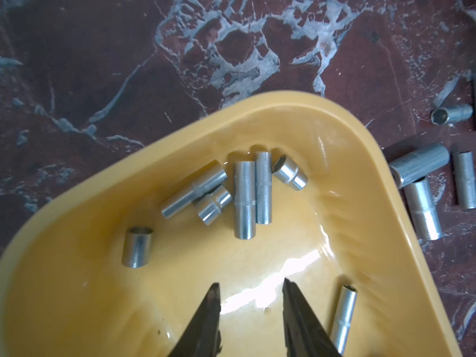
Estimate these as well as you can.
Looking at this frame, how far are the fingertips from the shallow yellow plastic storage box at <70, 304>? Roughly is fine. 8 centimetres.
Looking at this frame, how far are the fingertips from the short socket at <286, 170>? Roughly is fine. 7 centimetres.
